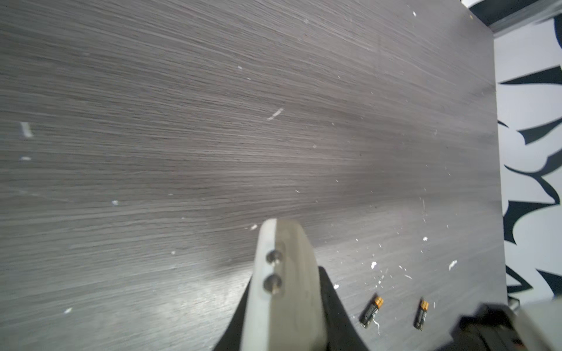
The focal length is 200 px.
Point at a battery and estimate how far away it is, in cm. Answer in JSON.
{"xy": [371, 310], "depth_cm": 27.1}
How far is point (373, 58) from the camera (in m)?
0.305
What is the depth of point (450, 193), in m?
0.400
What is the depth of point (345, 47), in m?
0.277
